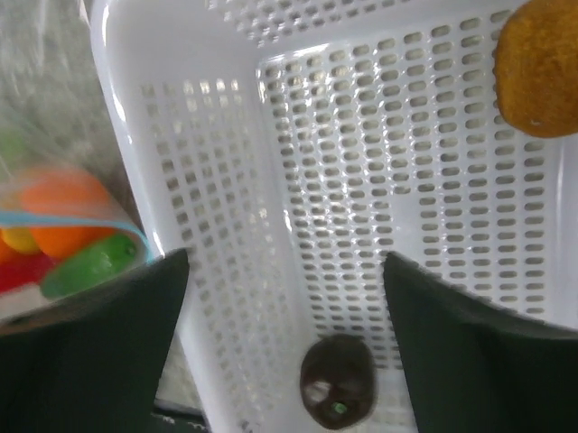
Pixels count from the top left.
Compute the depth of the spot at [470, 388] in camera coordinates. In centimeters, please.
About 7 cm from the camera.

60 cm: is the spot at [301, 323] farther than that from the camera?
Nope

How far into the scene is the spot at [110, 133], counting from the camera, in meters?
Estimated at 0.32 m.

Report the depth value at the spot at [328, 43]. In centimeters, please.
The depth is 23 cm.

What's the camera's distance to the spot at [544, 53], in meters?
I'd say 0.16 m.

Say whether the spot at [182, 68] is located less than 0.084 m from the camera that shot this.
Nope

